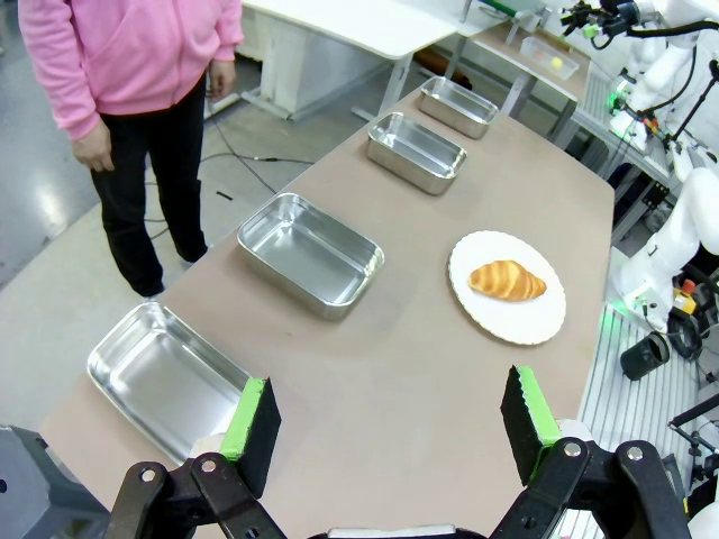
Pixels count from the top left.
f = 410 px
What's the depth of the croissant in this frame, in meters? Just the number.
0.61
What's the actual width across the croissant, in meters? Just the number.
0.07
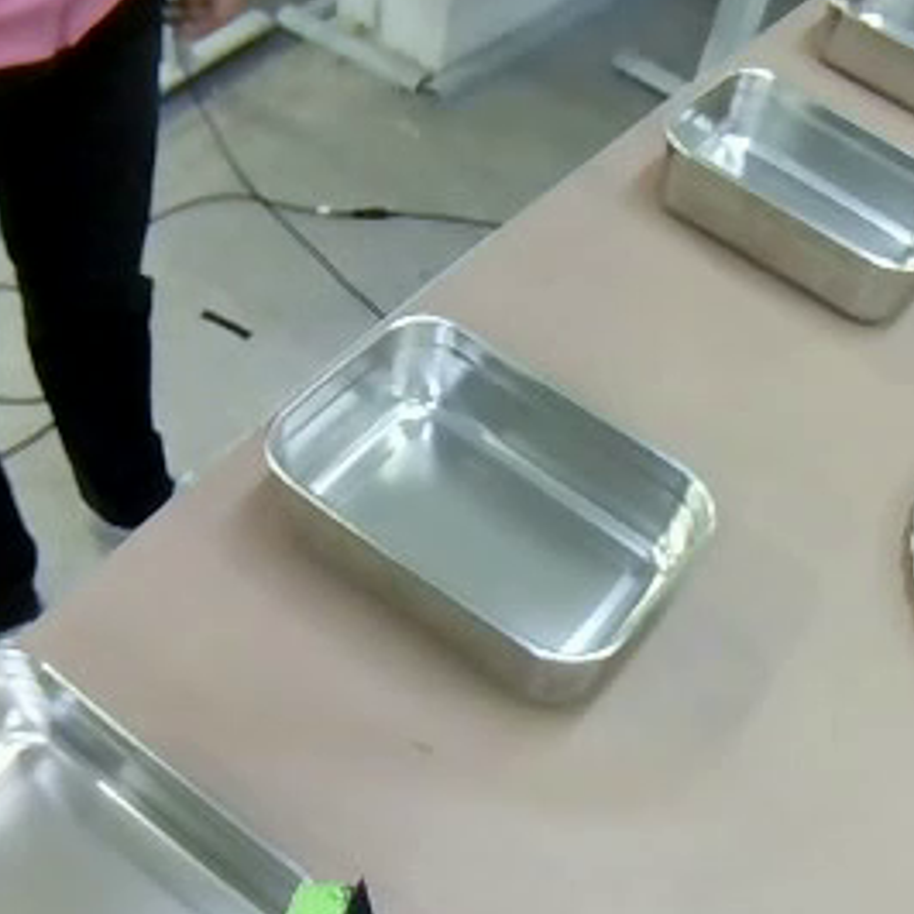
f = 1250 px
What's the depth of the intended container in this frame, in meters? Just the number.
0.59
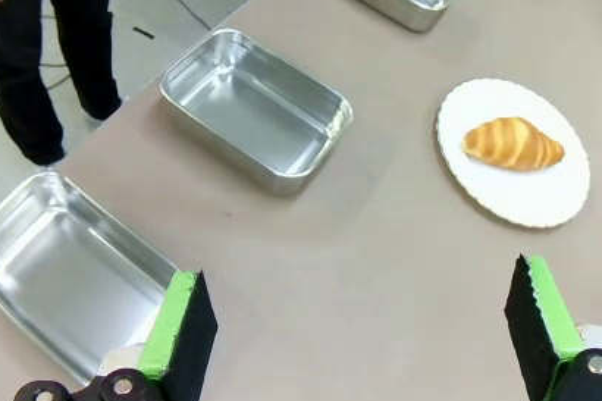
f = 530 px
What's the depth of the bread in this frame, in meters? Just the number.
0.61
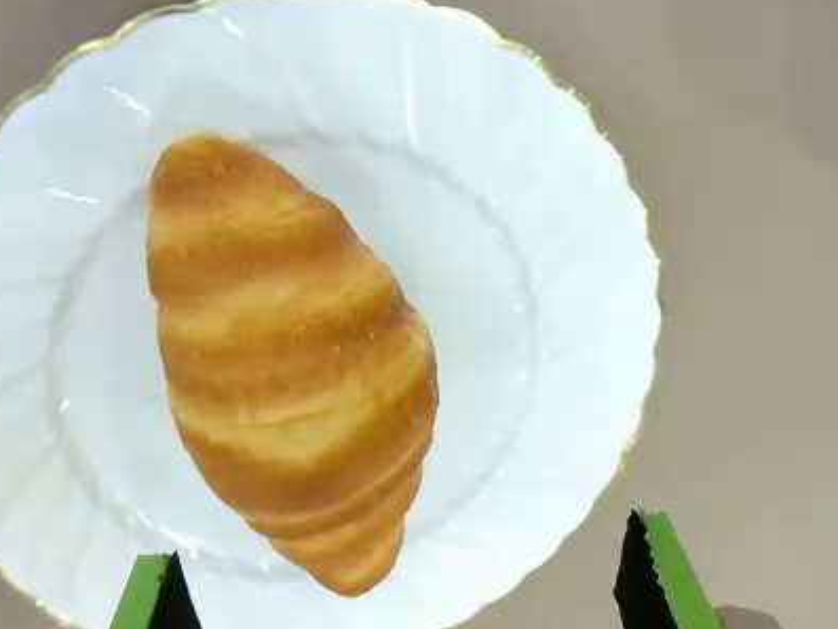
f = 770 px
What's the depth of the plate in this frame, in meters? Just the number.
0.21
